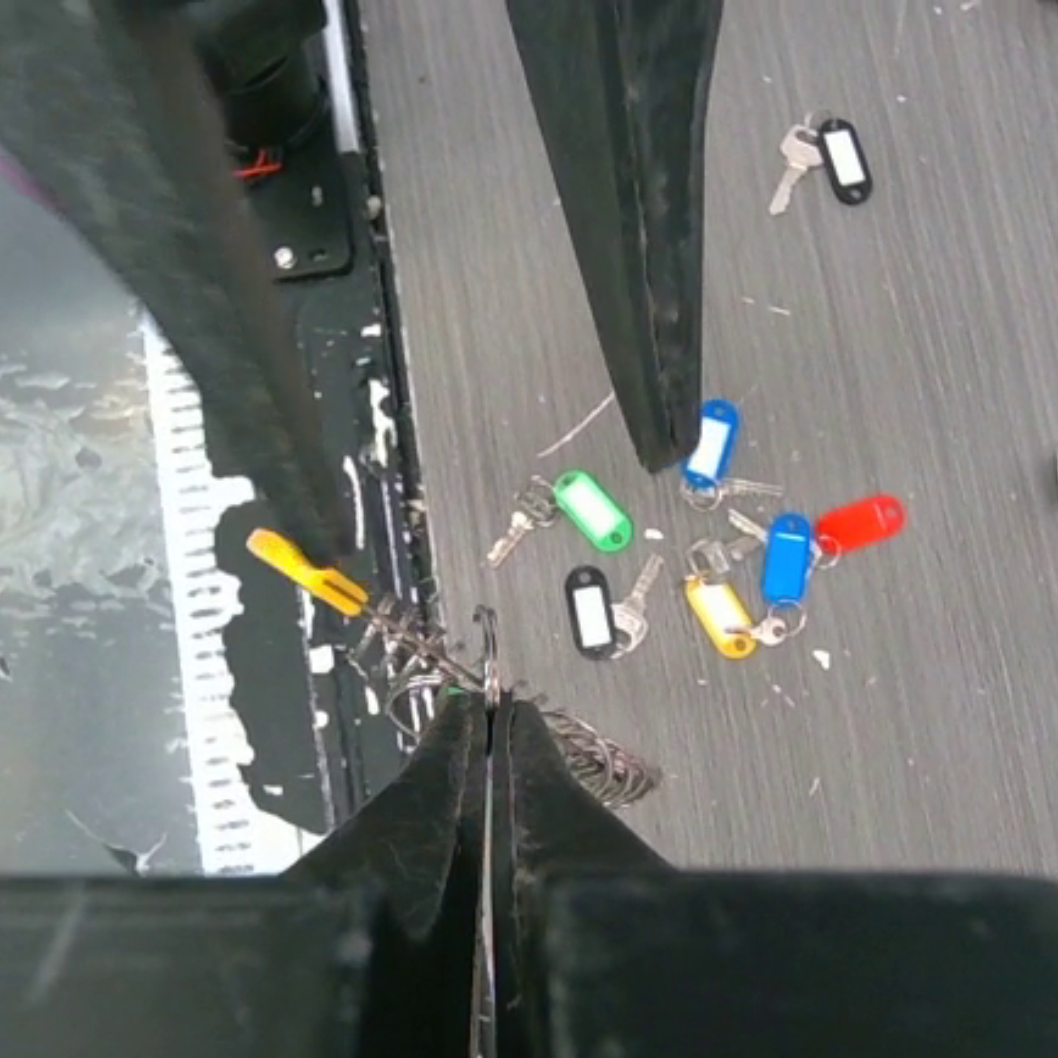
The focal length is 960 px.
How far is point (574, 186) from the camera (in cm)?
11.7
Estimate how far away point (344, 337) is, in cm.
51.0
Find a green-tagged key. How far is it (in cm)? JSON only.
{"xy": [583, 500], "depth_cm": 49.2}
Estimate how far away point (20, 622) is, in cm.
49.9
